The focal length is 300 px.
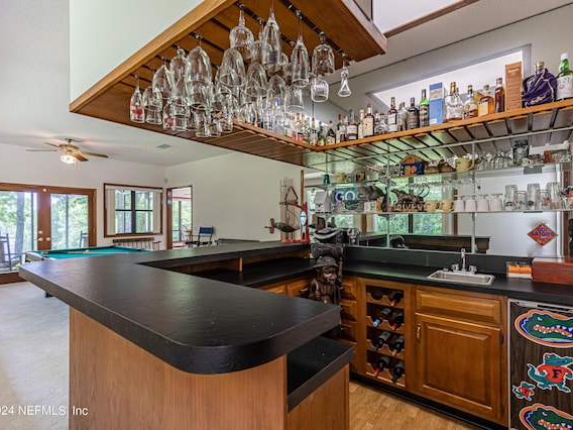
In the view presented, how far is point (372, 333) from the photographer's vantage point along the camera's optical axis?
2.42m

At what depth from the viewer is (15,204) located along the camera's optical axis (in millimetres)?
6761

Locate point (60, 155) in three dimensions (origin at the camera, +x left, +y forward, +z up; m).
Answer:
(5.25, 7.18, 1.37)

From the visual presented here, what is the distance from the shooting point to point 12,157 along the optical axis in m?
6.65

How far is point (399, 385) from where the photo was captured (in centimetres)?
221

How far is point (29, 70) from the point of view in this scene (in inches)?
133

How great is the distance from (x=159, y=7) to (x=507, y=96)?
7.37 ft

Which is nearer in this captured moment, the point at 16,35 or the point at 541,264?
the point at 541,264

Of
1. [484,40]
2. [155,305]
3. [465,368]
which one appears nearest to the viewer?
[155,305]

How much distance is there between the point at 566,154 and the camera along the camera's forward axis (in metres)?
2.09

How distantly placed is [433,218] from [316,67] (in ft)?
6.67

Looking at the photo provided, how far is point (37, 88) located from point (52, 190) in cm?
418

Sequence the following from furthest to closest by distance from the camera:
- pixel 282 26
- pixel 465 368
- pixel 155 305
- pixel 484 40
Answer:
pixel 484 40, pixel 465 368, pixel 282 26, pixel 155 305

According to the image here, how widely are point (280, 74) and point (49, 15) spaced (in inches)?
85.8

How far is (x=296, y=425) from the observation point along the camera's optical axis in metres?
0.86

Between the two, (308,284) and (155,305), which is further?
(308,284)

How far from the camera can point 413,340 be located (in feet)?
7.01

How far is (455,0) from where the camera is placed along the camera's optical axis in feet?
6.62

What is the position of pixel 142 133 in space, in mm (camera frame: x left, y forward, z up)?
(2613, 5568, 1483)

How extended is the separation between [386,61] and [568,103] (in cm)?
148

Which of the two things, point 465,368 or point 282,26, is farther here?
point 465,368

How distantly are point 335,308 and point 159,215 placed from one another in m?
9.03

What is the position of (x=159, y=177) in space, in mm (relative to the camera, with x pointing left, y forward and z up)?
(3710, 8958, 1114)
